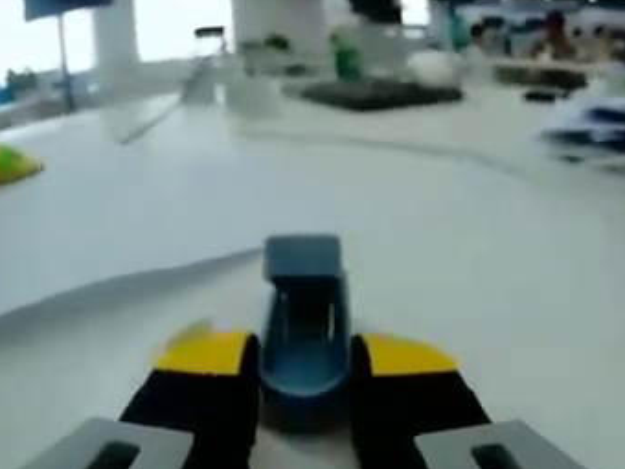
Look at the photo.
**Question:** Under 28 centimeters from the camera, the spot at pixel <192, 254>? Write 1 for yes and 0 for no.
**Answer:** 1

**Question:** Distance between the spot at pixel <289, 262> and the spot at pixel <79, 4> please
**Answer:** 240 centimeters

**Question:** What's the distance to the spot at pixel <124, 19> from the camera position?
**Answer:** 362 centimeters

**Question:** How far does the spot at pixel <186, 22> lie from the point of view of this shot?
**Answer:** 417 centimeters

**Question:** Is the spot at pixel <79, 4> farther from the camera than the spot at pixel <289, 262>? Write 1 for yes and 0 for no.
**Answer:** 1

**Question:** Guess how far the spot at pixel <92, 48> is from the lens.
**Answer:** 347 centimeters

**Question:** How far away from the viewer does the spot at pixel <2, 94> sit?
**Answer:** 229 centimeters

